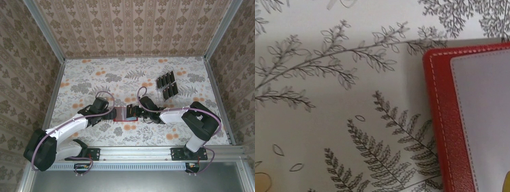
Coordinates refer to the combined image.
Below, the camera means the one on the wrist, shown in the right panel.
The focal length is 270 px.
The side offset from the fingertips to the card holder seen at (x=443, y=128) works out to 35 millimetres right.
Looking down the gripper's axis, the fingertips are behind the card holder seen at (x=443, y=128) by 39 millimetres.
